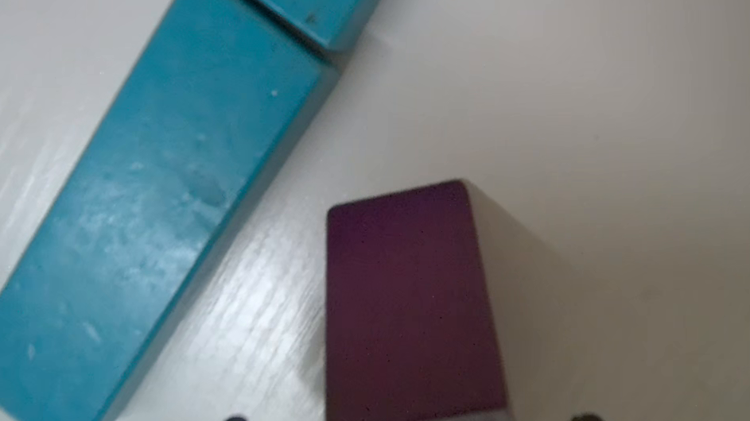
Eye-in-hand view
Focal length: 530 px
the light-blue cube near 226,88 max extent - 89 mm
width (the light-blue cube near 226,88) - 30 mm
